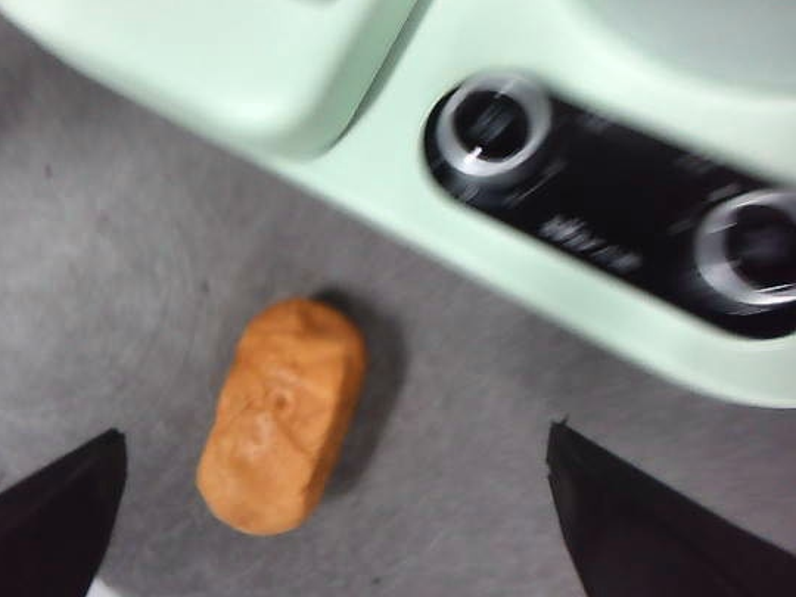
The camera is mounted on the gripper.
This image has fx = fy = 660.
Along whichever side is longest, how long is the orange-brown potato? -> approx. 9.1 centimetres
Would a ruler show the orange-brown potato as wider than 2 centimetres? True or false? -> true
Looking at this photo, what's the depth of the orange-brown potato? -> approx. 24.8 centimetres
